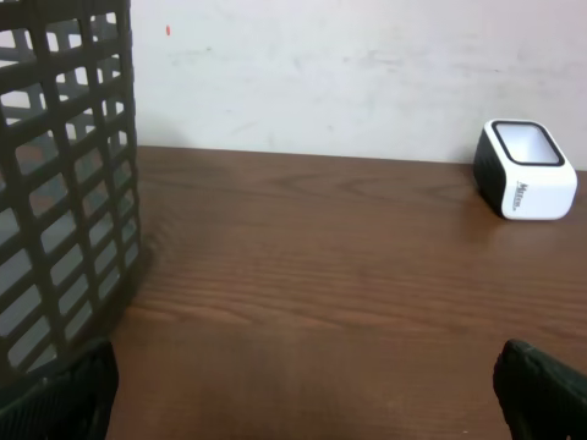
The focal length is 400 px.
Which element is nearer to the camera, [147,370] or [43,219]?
[43,219]

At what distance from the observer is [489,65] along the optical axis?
0.51 metres

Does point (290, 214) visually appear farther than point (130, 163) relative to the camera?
Yes

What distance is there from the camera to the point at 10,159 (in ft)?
0.56

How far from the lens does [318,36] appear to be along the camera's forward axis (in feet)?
1.63

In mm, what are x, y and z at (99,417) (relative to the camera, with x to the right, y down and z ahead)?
(-44, 45, 90)

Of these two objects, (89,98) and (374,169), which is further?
(374,169)

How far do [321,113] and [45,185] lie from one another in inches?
15.80

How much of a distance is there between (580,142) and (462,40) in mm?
245

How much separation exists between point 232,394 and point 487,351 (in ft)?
0.64

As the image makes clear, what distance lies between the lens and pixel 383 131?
0.56 metres

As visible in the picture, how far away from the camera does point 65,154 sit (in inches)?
8.06

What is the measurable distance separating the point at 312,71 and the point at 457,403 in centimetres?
41.8

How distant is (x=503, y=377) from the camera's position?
8.9 centimetres

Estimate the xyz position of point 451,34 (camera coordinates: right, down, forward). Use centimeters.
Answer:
(19.9, -23.3, 49.2)

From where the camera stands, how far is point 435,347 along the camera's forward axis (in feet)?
0.99

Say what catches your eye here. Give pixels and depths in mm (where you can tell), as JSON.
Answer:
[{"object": "white barcode scanner", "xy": [525, 170], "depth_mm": 431}, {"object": "large grey mesh basket", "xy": [15, 194]}]

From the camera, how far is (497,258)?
15.65 inches
